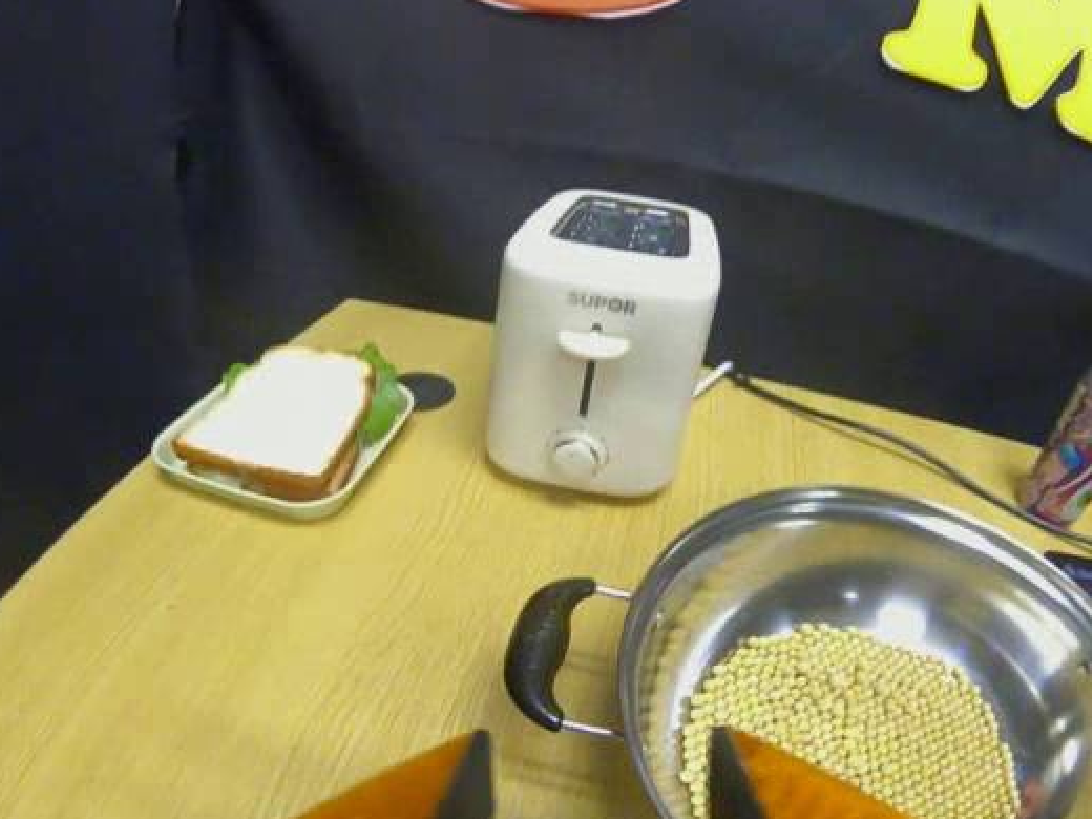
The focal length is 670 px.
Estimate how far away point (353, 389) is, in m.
0.385
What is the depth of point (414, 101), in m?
0.515
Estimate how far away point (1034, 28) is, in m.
0.440
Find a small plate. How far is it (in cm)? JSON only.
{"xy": [179, 471], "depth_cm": 32.2}
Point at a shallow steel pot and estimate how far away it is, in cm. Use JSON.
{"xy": [862, 559], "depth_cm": 32.3}
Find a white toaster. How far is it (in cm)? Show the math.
Pixel: (610, 255)
Opposite edges: (496, 324), (702, 359)
Size in pixels = √((702 - 496)² + (359 - 324)²) = 209 px
True size ≈ 10.9 cm
Distance from the camera = focal length × true size / size in pixels = 670 × 10.9 / 209 = 34.9 cm
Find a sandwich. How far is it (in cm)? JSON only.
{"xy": [274, 439], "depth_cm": 33.7}
